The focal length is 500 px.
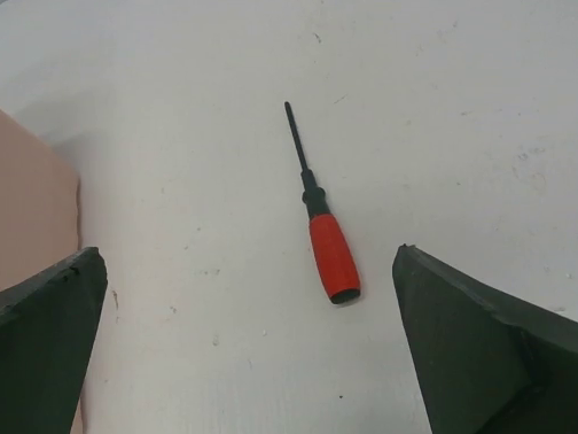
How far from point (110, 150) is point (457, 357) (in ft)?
1.293

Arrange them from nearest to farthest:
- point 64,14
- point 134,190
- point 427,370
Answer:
point 427,370, point 134,190, point 64,14

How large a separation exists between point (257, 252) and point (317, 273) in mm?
47

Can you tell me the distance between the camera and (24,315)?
0.314 feet

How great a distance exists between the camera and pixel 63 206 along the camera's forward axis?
40.2 cm

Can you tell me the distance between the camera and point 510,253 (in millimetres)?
284

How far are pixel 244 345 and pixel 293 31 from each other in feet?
0.847

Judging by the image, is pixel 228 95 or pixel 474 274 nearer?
pixel 474 274

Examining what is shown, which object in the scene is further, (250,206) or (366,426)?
(250,206)

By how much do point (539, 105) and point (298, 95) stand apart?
165 millimetres

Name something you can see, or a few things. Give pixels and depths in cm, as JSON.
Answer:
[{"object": "screwdriver", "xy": [330, 247], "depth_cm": 30.5}]

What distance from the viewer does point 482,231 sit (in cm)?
29.4

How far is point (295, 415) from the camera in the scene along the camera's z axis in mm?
293

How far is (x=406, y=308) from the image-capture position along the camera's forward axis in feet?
0.472

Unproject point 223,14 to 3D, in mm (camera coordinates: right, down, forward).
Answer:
(-63, -191, 457)

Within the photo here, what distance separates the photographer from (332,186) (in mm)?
341

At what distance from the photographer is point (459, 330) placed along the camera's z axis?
0.108m

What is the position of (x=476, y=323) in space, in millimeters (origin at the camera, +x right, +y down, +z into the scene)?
(36, 21, 99)
